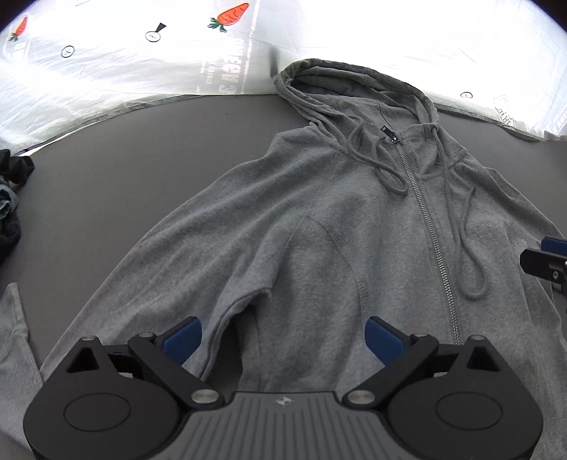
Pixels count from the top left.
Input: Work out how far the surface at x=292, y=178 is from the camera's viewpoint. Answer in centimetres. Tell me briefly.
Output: The distance between the lens and the surface at x=292, y=178 is 25.4cm.
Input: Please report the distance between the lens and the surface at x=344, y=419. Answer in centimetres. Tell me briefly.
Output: Looking through the camera, the surface at x=344, y=419 is about 5.1cm away.
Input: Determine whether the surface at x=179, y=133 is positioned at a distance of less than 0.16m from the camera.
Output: No
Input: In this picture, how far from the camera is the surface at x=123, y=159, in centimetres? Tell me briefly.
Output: In this image, the depth of the surface at x=123, y=159 is roughly 31.4cm.
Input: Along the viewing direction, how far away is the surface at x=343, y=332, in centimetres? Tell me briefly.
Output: Seen from the camera, the surface at x=343, y=332 lies at a depth of 17.3cm.
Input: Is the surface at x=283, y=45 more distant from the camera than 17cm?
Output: Yes
